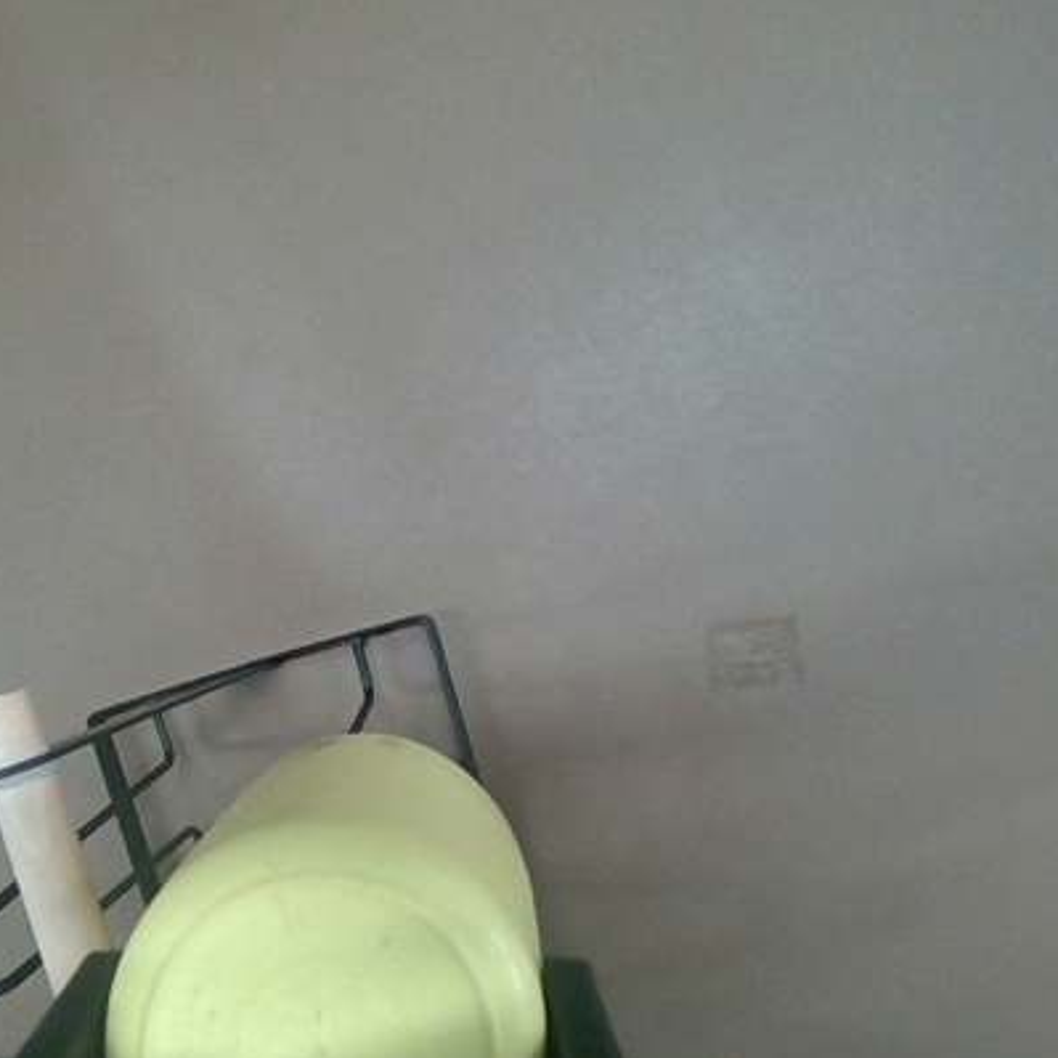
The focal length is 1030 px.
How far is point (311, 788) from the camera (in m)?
0.16
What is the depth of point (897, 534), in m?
0.33
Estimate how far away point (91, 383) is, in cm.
37.1
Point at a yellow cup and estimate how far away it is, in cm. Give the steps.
Position in the image: (327, 1024)
Edges: (112, 999), (539, 999)
Span in the image = 539 - 112 = 427 px
True span ~ 5.4 cm
Distance = focal length * true span / span in the image = 1030 * 5.4 / 427 = 13.0 cm
